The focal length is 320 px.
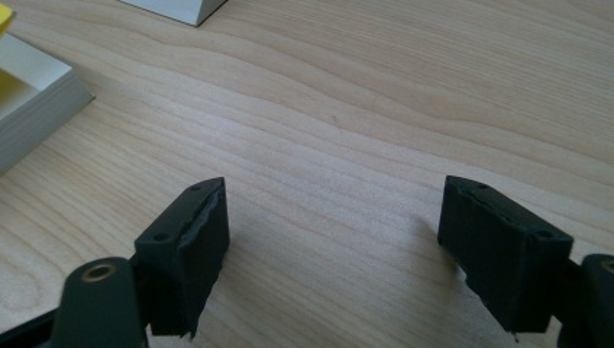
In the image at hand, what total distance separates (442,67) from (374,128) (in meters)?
0.051

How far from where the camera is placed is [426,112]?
0.134 metres

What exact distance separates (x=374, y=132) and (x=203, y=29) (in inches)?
4.10

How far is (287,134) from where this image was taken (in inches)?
5.02

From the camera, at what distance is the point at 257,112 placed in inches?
5.25

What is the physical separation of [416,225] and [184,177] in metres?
0.085

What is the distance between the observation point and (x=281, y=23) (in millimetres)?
164

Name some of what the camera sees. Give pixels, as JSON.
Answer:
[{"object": "rack", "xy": [177, 6]}]

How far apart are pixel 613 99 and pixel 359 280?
141 millimetres

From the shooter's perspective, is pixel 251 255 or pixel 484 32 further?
pixel 484 32

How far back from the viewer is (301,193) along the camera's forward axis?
0.114m

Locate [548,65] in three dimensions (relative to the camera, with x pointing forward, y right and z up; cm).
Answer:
(14.9, 11.6, 5.2)

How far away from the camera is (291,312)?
0.309ft

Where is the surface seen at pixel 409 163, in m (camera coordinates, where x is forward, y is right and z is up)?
(0.121, 0.040, 0.005)

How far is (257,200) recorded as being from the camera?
0.113 m

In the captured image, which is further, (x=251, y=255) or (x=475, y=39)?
(x=475, y=39)

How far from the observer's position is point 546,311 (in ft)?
0.211

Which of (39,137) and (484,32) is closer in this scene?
(39,137)
